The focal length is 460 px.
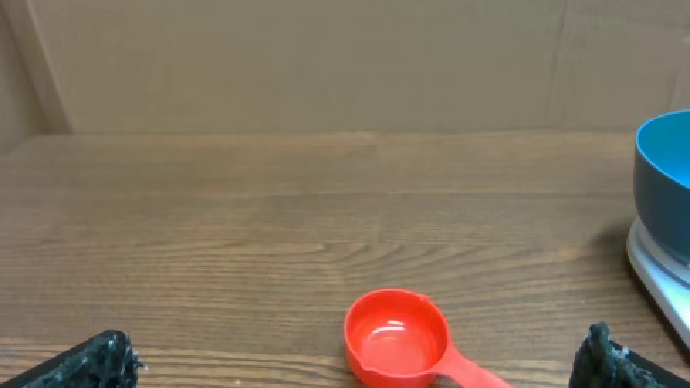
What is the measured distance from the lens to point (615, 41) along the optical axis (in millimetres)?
526

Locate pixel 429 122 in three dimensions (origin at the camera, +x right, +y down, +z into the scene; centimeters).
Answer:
(11.1, -9.3, 60.0)

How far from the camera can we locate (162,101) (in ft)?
2.062

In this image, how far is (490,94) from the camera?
573mm

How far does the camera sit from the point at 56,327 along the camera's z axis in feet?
1.113

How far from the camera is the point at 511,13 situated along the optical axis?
525 millimetres

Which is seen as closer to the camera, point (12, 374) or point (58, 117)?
point (12, 374)

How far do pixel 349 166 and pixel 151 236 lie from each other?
219 millimetres

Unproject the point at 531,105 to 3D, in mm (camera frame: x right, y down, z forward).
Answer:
(236, -111, 574)

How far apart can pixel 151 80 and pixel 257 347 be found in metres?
0.441

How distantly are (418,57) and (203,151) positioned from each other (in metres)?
0.293

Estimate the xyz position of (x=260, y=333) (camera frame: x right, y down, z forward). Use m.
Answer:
(-0.058, 0.096, 0.321)

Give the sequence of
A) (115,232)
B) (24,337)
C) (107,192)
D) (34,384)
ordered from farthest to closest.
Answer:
(107,192), (115,232), (24,337), (34,384)

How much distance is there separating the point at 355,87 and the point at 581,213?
0.308 m

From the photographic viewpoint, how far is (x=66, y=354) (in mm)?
80

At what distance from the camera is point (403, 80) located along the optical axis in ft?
1.893

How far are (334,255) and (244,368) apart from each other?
0.125 m

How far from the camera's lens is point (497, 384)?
25.0 cm

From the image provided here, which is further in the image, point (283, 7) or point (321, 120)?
point (321, 120)

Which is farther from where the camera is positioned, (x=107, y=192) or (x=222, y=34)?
(x=222, y=34)

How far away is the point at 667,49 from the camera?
52.2 centimetres

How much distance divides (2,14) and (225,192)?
0.393 m

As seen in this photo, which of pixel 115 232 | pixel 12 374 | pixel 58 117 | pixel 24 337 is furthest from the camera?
pixel 58 117
